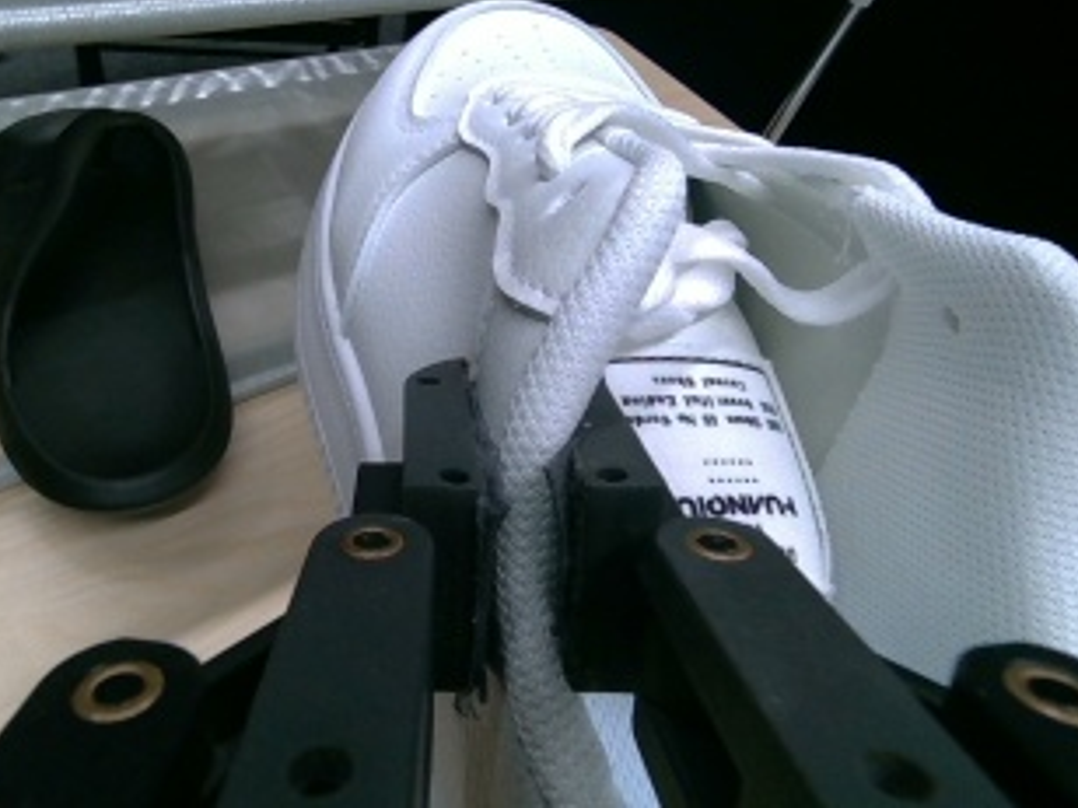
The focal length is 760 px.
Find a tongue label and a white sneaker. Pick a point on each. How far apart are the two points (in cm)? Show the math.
Tongue label: at (705, 410), depth ≈ 10.6 cm
White sneaker: at (509, 250), depth ≈ 12.6 cm
Gap in the image plane ≈ 3.6 cm
Depth gap = 12.6 - 10.6 = 2.0 cm
Distance = √(gap in the image plane² + depth gap²) = √(3.6² + 2.0²) = 4.1 cm
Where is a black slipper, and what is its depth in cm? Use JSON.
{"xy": [103, 369], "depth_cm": 32.0}
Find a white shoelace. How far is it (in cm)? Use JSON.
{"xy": [638, 267], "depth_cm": 9.6}
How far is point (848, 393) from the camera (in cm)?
11.6
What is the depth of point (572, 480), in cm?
8.5
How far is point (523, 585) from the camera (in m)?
0.087
